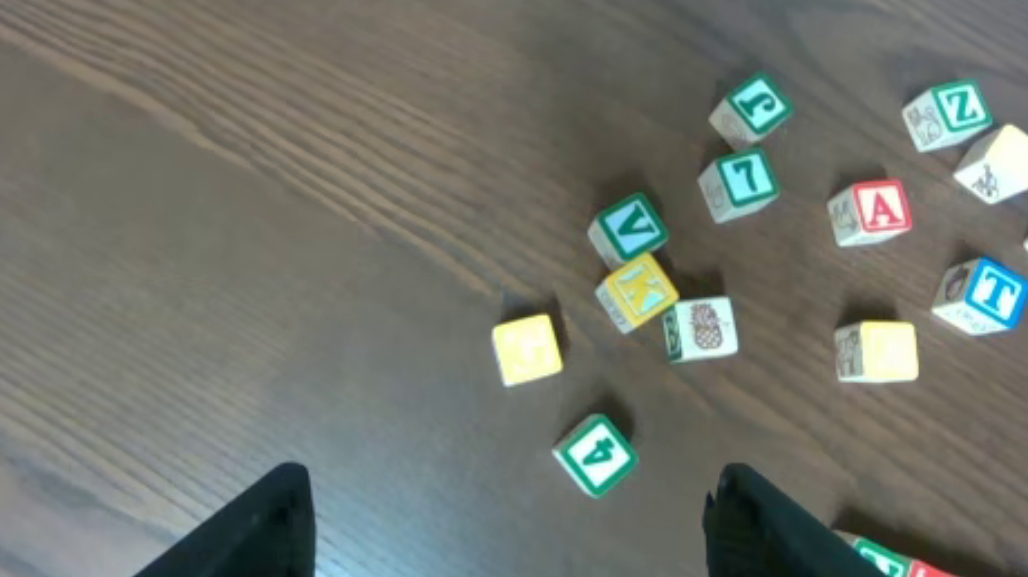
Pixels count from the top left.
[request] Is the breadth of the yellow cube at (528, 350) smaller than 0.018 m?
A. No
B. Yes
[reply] A. No
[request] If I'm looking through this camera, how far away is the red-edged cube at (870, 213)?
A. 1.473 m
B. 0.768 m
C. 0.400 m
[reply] C. 0.400 m
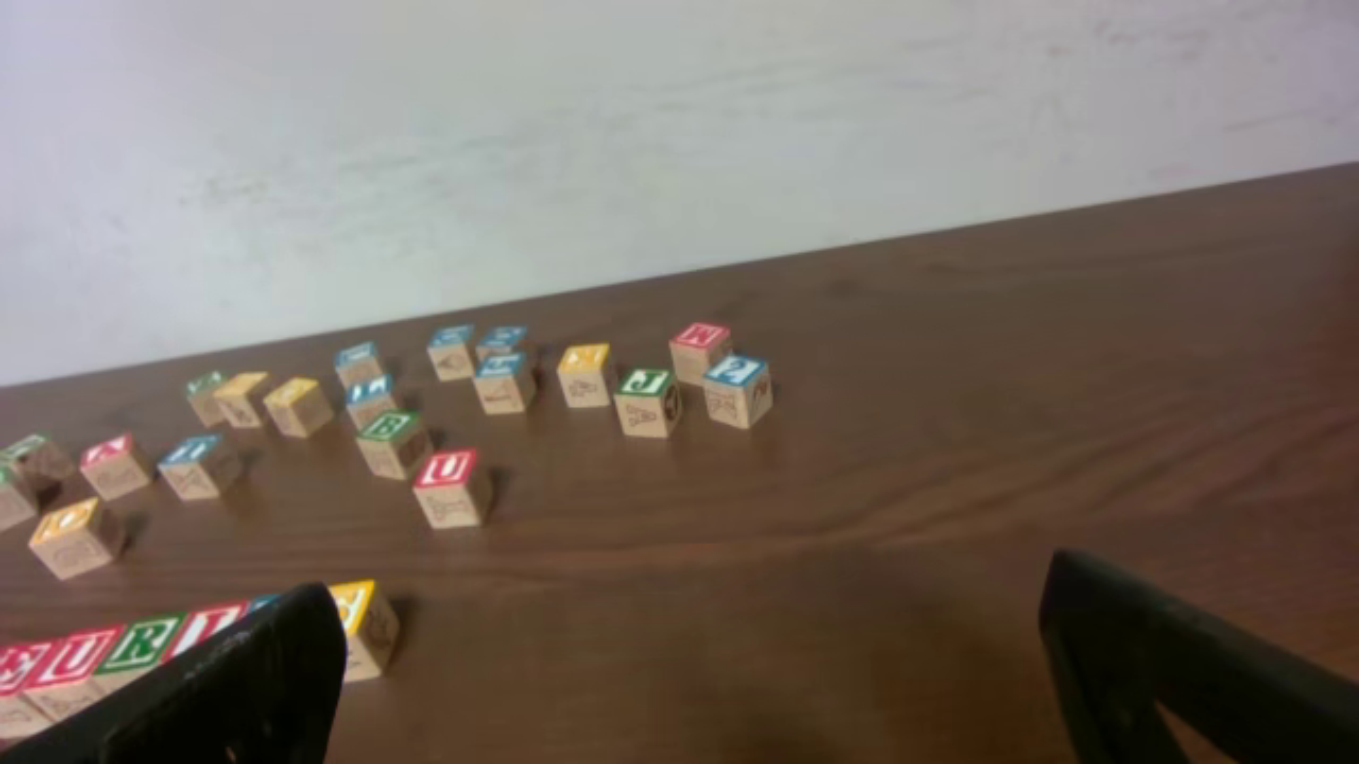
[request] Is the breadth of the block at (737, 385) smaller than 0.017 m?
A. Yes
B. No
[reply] B. No
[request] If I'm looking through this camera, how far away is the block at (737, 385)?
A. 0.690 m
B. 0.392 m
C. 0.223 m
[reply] B. 0.392 m
